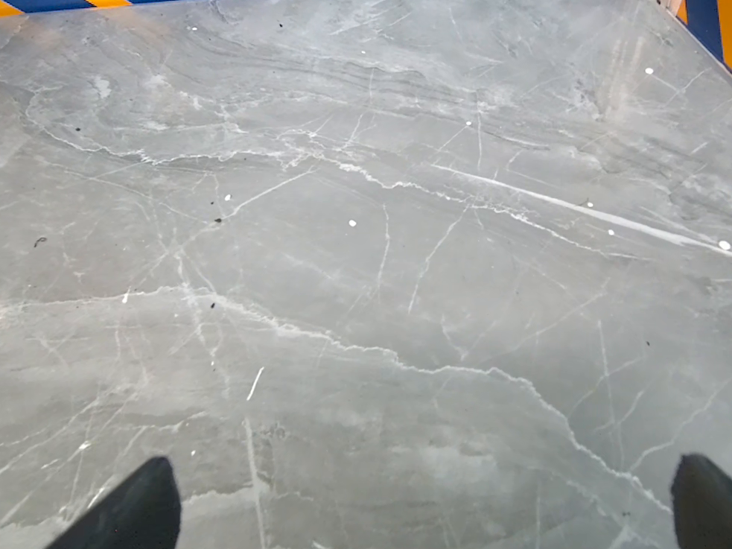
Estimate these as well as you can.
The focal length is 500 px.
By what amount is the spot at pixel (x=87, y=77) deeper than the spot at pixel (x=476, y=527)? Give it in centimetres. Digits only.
15.6
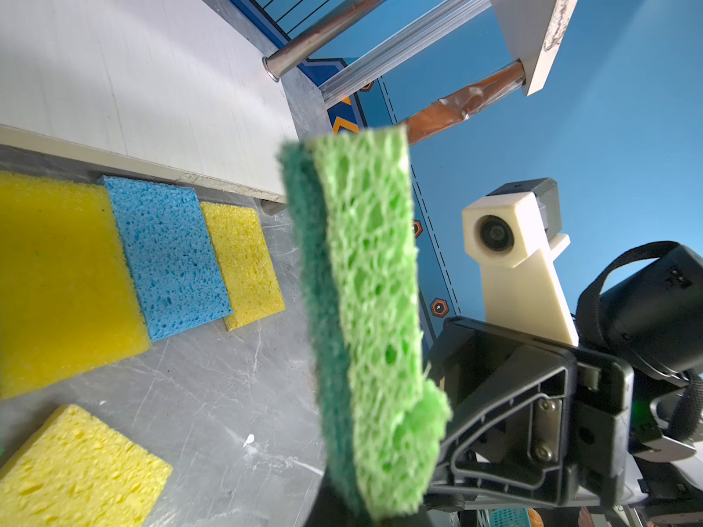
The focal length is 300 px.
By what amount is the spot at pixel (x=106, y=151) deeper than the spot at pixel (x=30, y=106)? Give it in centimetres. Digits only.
2.8
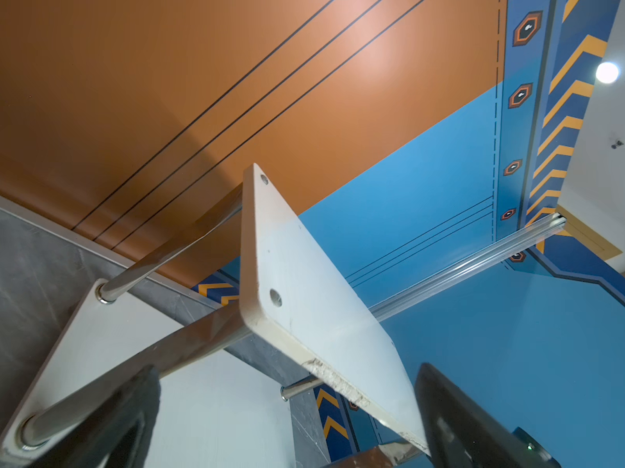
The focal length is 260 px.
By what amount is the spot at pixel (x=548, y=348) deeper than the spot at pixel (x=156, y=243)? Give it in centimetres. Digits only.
26.6
